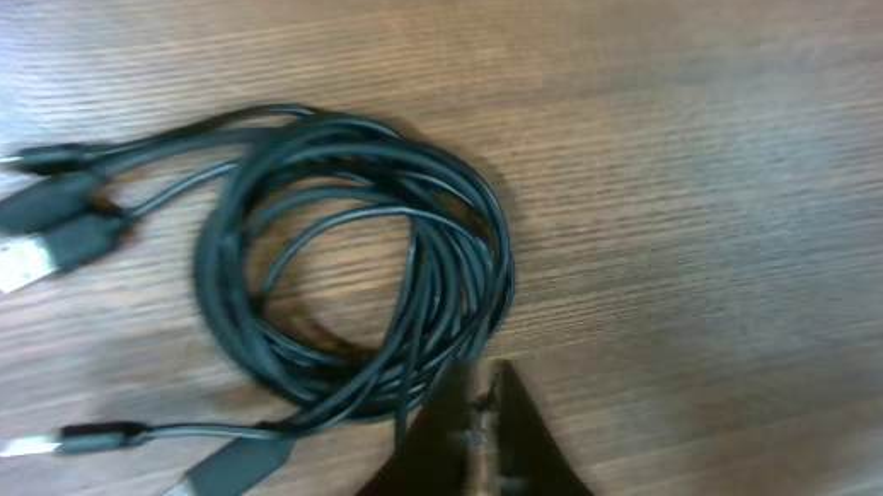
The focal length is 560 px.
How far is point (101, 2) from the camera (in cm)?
16.0
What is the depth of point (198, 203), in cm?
16.9
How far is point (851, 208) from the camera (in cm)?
21.4
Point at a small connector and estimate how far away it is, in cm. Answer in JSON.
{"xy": [46, 254], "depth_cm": 16.1}
